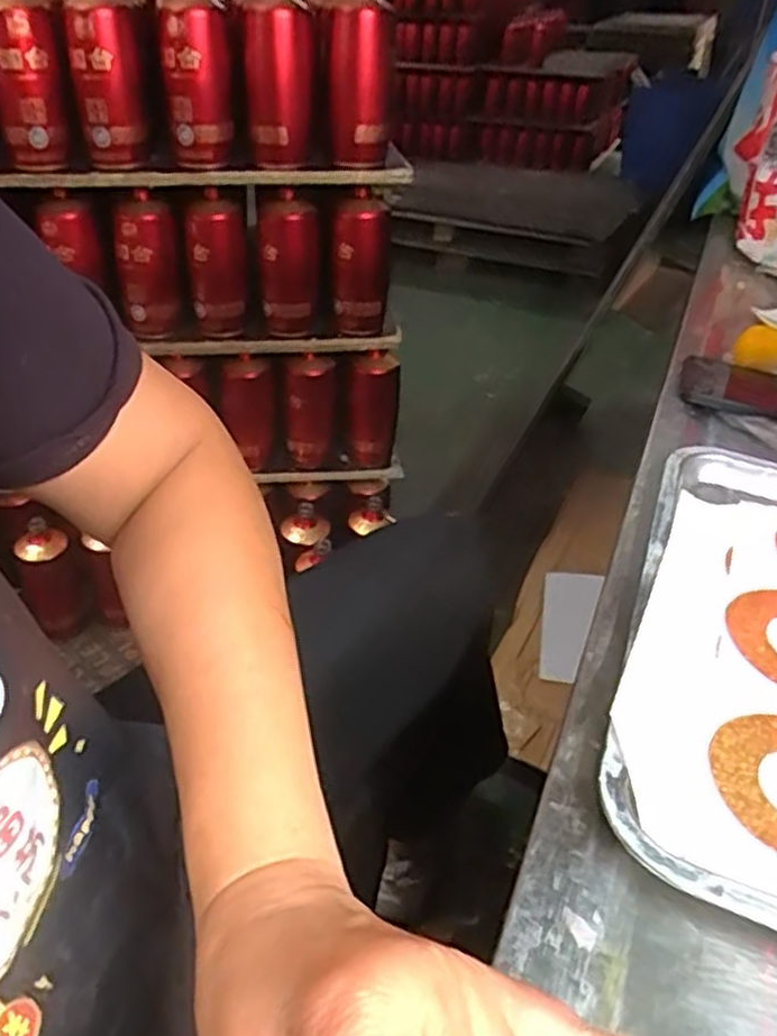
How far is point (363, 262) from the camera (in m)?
1.044
